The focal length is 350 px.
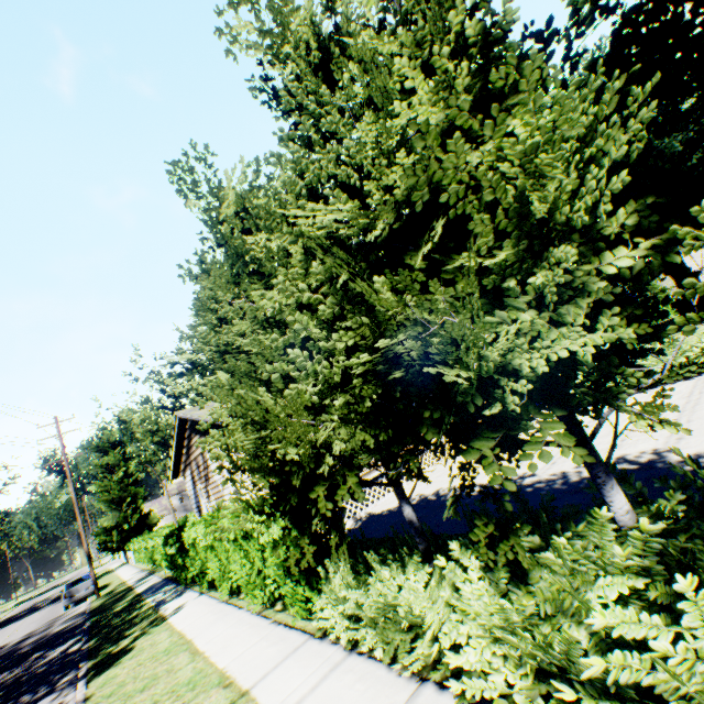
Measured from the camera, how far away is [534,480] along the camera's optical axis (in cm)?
859

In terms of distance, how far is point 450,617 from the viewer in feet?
11.9

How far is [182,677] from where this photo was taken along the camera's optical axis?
6.33m

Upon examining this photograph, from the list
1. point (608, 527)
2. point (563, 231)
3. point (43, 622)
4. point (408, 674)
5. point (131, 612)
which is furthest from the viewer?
point (43, 622)

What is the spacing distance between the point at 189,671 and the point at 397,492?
5.56 m

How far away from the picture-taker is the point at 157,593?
14.8 m

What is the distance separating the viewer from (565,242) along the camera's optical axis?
2.36m

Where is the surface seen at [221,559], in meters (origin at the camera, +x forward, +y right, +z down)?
(9.84, -3.65, 5.80)

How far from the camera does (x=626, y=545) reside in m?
2.79

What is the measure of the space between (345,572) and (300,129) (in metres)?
5.92

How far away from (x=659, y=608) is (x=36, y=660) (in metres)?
19.8

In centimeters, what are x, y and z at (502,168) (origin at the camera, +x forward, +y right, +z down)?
(210, 90, -109)

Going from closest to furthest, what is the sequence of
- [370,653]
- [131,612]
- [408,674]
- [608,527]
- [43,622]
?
[608,527] → [408,674] → [370,653] → [131,612] → [43,622]

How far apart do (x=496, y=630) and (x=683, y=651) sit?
143 cm

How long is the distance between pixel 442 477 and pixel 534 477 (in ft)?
15.5

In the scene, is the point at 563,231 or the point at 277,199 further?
the point at 277,199

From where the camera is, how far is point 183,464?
18750 millimetres

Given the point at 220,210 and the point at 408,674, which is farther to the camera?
the point at 220,210

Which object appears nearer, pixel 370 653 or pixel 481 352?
pixel 481 352

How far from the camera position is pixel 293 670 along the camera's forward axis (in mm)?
5027

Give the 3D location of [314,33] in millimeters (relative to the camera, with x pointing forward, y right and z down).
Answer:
(3680, -397, -3329)

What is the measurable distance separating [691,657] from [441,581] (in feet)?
8.32

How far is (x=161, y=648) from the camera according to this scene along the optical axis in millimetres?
8219
